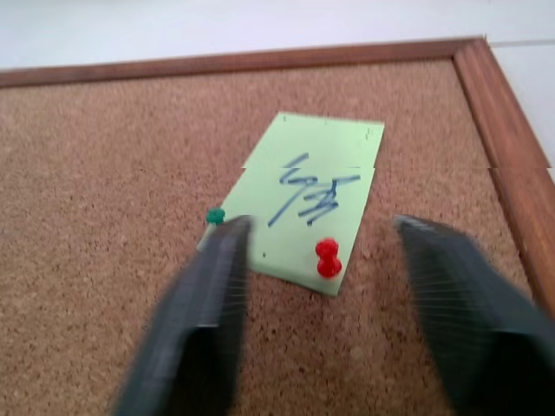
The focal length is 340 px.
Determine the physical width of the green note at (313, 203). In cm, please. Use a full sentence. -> The true width of the green note at (313, 203) is 5.0 centimetres.
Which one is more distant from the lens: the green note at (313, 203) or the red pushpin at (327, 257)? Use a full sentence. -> Of the green note at (313, 203) and the red pushpin at (327, 257), the more remote from the camera is the green note.
